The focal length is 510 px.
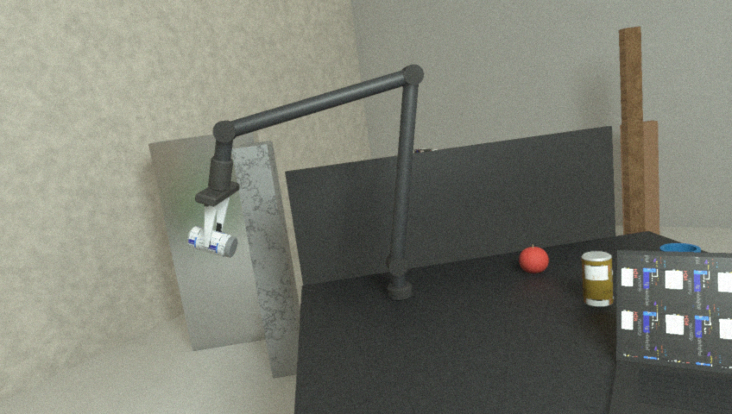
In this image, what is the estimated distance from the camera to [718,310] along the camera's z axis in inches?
35.82

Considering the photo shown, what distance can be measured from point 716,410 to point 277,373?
212.0 centimetres

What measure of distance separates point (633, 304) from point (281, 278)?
1790 millimetres

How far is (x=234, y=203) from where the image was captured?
9.499ft

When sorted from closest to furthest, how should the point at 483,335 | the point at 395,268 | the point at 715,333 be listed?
the point at 715,333 < the point at 483,335 < the point at 395,268

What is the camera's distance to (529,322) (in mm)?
1195

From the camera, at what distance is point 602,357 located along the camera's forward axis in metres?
1.007

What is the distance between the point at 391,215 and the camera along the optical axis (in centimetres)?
186.3

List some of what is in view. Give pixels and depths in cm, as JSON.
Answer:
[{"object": "can", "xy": [597, 279], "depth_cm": 120.4}, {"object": "jar", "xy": [217, 242], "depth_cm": 132.1}]

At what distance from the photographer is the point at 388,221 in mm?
1866

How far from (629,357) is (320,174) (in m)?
1.142

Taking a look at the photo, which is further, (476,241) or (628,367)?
(476,241)

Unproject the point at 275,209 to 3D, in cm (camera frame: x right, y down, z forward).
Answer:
(-42.9, 1.0, 243.9)

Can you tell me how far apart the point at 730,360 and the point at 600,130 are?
116.2 cm

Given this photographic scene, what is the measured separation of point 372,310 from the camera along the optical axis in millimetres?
1384

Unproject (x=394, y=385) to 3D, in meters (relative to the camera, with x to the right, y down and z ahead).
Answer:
(0.055, 0.350, 1.006)

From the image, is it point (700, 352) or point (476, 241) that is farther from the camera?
point (476, 241)

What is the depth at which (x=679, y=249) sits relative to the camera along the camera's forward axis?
1.441 metres
